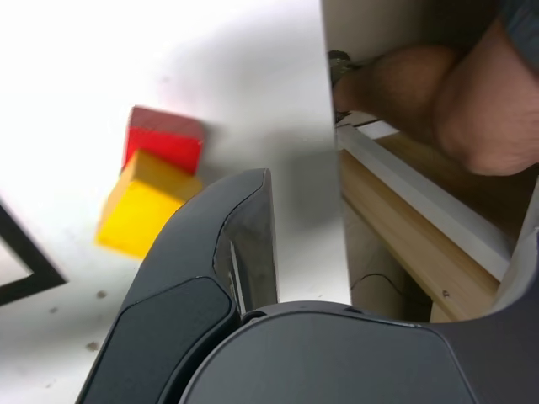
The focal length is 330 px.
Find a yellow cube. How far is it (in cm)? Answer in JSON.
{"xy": [150, 189], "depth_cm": 14.6}
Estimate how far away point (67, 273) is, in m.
0.251
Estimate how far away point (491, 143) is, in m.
0.309
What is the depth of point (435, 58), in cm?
38.4
